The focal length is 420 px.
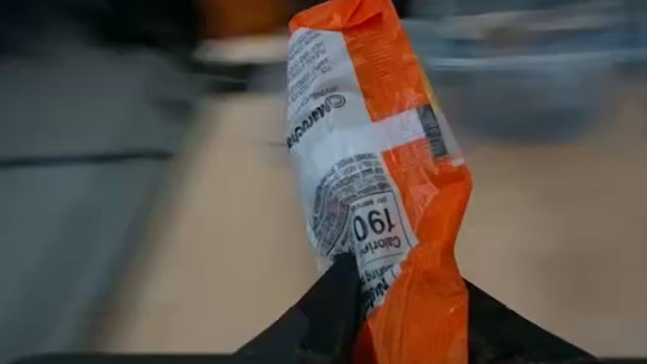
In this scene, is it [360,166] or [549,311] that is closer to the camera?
[360,166]

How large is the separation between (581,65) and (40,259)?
7.446ft

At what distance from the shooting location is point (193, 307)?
0.529m

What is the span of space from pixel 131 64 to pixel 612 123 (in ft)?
10.840

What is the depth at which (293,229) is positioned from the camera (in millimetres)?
576

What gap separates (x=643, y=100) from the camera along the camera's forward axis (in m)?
0.513

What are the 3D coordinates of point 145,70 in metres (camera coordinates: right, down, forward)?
(-1.243, -0.777, 3.071)

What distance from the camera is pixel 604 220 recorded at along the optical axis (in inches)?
18.39

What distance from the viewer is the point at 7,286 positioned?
6.293ft

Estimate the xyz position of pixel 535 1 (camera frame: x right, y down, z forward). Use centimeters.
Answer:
(29.0, -24.6, 56.4)

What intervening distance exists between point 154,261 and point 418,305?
58.8 cm

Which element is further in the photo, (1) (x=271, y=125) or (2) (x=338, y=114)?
(1) (x=271, y=125)

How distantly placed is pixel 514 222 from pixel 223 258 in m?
0.381

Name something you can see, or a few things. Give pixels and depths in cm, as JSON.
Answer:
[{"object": "orange packet", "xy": [418, 337], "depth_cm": 7.1}]

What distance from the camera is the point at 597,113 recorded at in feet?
1.675

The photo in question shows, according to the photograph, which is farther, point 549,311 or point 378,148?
point 549,311

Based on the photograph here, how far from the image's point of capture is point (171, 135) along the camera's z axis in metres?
2.451

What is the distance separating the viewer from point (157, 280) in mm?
572
